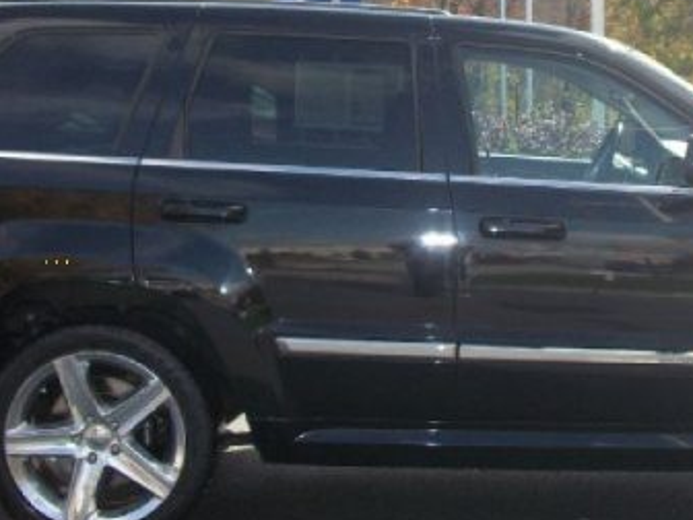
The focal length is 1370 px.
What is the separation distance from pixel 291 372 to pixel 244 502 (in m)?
1.01

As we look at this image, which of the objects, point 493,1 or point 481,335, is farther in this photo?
point 493,1

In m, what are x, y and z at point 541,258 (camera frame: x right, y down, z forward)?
(0.66, 0.00, 4.63)

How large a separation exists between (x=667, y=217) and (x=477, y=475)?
1.72 m

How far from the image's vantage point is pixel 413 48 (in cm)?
486

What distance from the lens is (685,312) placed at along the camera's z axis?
462 cm

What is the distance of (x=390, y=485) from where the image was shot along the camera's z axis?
18.9ft

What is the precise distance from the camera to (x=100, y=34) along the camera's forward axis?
4.97 metres

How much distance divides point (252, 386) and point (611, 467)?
1.26 meters

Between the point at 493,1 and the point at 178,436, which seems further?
the point at 493,1

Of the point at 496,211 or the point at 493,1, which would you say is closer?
the point at 496,211

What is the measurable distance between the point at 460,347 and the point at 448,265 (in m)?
0.28

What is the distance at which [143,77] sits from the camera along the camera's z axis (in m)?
4.91

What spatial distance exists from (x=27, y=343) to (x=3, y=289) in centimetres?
26

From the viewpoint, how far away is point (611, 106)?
4883 mm

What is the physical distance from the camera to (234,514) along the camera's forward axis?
212 inches

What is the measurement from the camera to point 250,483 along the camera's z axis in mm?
5825

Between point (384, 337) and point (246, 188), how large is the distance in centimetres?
69

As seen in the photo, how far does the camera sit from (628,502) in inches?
214

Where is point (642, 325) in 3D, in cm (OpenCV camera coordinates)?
(101, 22, 463)

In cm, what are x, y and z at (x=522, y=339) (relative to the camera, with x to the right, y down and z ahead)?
(60, 27, 465)
